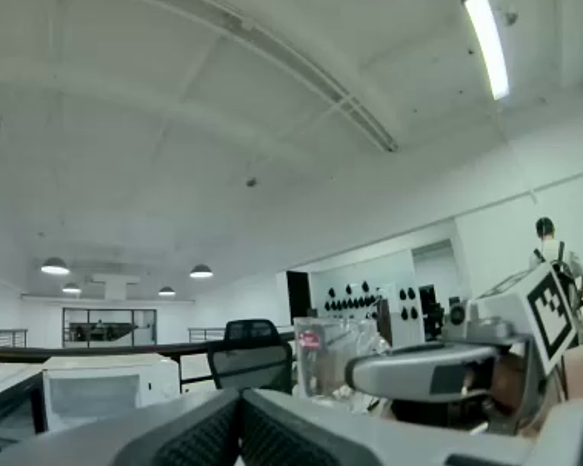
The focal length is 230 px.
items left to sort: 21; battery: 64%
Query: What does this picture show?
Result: A wide-angle view of a large white indoor space with a high ceiling and hanging lamps, where a gripper's jaws are at the bottom edge, near an office chair, a clear plastic container and a robotic device with a black-and-white marker.
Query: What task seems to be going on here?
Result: Unclear; no object is visibly being handled
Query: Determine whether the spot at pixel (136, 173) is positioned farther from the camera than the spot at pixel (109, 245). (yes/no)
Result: no
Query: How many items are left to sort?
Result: 21 items
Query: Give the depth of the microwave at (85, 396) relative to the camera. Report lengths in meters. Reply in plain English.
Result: In camera coordinates, the microwave at (85, 396) has a depth of 0.52 metres.
